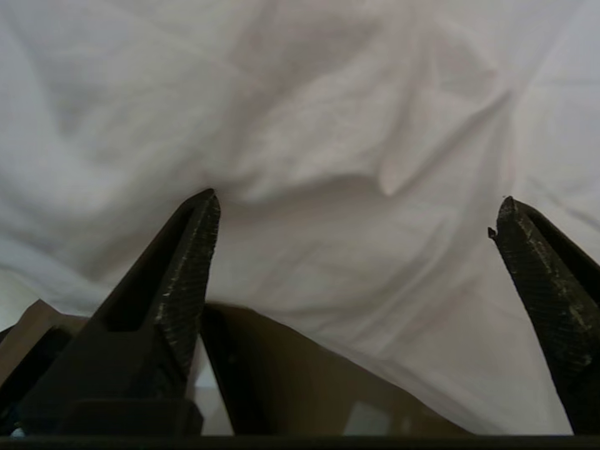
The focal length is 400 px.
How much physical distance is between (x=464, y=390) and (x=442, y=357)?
0.069ft

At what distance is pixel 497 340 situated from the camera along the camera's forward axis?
0.20 m

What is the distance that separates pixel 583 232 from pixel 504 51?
0.11 metres

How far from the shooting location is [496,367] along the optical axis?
7.78 inches

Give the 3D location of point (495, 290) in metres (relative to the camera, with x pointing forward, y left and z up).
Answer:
(0.195, -0.098, -0.033)

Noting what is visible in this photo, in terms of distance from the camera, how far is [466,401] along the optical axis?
20.9 cm

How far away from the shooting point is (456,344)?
0.673 ft

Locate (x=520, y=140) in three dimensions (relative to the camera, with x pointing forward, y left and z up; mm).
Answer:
(200, -114, 44)

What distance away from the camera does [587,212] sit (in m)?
0.18

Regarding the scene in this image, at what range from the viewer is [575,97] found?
0.19m

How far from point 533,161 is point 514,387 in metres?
0.12

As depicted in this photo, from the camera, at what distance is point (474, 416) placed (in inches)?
8.30

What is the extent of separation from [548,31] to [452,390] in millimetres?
203

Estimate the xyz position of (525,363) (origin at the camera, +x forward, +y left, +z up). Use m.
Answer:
(0.191, -0.112, -0.069)

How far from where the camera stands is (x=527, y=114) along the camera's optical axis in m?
0.20

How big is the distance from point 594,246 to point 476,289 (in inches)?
2.24

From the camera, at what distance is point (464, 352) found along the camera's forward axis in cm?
20.4
